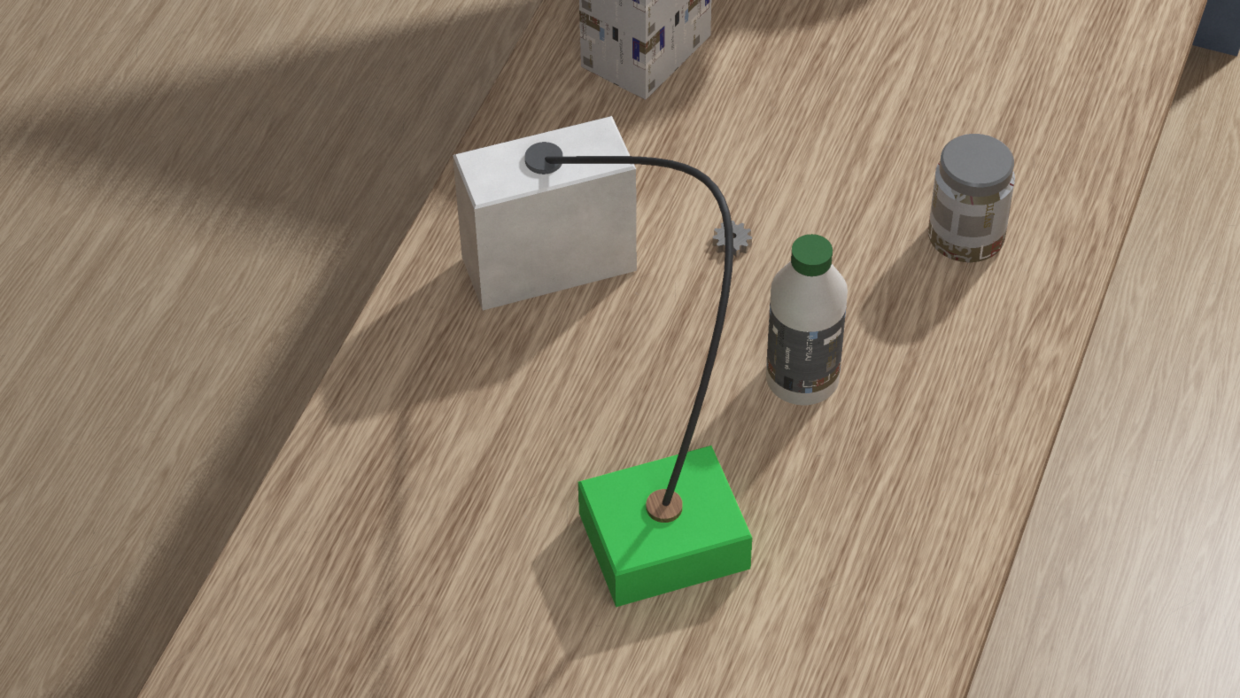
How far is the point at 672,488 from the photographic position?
71.27 inches

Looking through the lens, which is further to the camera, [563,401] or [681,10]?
[681,10]

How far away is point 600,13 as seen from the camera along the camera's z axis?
210.5cm

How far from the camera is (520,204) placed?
6.298 ft

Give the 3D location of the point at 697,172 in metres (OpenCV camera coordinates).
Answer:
(0.053, -0.122, 1.743)

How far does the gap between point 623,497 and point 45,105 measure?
1.424 metres

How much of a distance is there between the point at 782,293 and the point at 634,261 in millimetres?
189

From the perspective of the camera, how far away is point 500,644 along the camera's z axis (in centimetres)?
180.7

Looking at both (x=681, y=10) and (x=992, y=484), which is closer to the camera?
(x=992, y=484)

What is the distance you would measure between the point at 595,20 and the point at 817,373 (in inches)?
15.59

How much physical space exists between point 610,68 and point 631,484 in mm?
457

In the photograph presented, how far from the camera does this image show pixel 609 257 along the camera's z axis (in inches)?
78.79

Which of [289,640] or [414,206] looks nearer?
[289,640]

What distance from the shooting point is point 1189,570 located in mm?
2583

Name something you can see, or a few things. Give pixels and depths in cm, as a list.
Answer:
- gear (740, 239): 203.5 cm
- bottle (806, 324): 186.5 cm

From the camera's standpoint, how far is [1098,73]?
2.163 metres

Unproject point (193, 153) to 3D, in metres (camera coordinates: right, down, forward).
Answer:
(-0.500, -0.229, 2.963)

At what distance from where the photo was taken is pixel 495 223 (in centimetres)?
192.7
